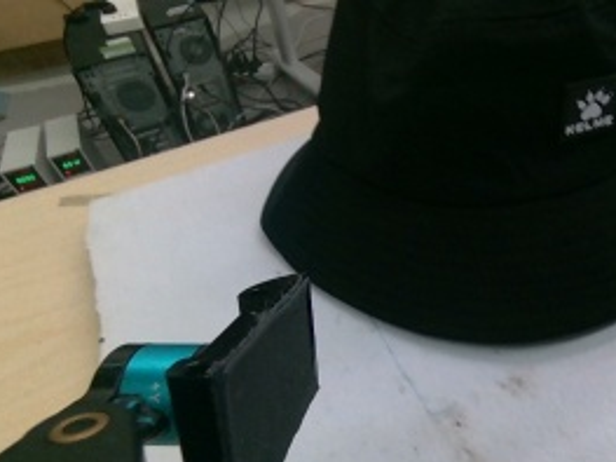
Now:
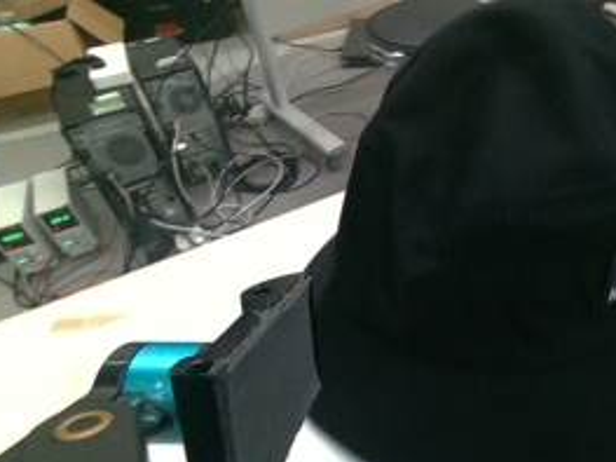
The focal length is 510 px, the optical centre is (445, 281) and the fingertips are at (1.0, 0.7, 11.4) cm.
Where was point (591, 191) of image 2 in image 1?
[545, 16]
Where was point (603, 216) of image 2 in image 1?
[556, 42]
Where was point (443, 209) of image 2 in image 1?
[413, 38]
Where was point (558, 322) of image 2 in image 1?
[519, 156]
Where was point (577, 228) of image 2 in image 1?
[532, 52]
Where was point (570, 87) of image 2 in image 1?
out of view
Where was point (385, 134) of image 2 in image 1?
out of view
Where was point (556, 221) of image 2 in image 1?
[512, 44]
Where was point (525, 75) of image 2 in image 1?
out of view
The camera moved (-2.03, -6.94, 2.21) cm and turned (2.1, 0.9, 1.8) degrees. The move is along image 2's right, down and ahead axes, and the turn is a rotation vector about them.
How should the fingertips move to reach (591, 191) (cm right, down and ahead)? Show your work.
Match in image 1: (545, 16)
Lens distortion: small
With the camera's turn undone = (545, 16) rotated by (-2.1, -0.9, -1.8) degrees = (527, 37)
Shift in y = 37 − 191 = -154 px
Pixels from centre = 37 − 281 = -244 px
Depth = (focal length × move down − pixels from centre × move ahead) ÷ shift = (510 × (-6.94) − (-244) × 2.21) ÷ (-154) = (-3539.4 − (-539.24)) ÷ (-154) = -3000.16 ÷ (-154) = 19.5 cm
Right of the camera = (x − centre x) × depth ÷ focal length = (591 − 445) × 19.5 ÷ 510 = 5.6 cm
Down from the camera = (y − centre y) × depth ÷ focal length = (191 − 281) × 19.5 ÷ 510 = -3.4 cm
Offset = (right, down, depth) − fingertips = (5.6, -3.4, 19.5) − (1.0, 0.7, 11.4) = (4.6, -4.1, 8.1) cm
Between the fingers? no
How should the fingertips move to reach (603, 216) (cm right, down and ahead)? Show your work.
Match in image 1: (556, 42)
Lens distortion: small
With the camera's turn undone = (556, 42) rotated by (-2.1, -0.9, -1.8) degrees = (539, 62)
Shift in y = 62 − 216 = -154 px
Pixels from centre = 62 − 281 = -219 px
Depth = (focal length × move down − pixels from centre × move ahead) ÷ shift = (510 × (-6.94) − (-219) × 2.21) ÷ (-154) = (-3539.4 − (-483.99)) ÷ (-154) = -3055.41 ÷ (-154) = 19.8 cm
Right of the camera = (x − centre x) × depth ÷ focal length = (603 − 445) × 19.8 ÷ 510 = 6.1 cm
Down from the camera = (y − centre y) × depth ÷ focal length = (216 − 281) × 19.8 ÷ 510 = -2.5 cm
Offset = (right, down, depth) − fingertips = (6.1, -2.5, 19.8) − (1.0, 0.7, 11.4) = (5.1, -3.2, 8.4) cm
Between the fingers? no
